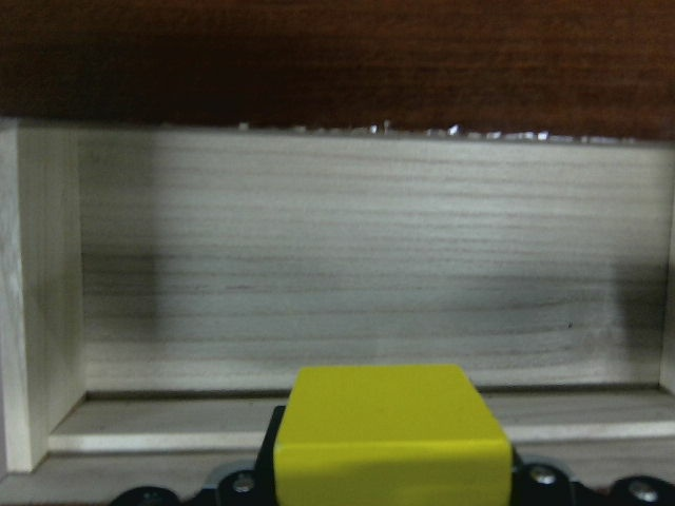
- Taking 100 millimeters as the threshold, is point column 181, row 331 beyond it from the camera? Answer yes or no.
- Yes.
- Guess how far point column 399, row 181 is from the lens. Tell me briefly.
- Roughly 249 millimeters from the viewpoint.
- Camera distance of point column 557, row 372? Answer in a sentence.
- I'd estimate 262 millimeters.
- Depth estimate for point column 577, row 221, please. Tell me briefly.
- Depth: 257 millimeters.
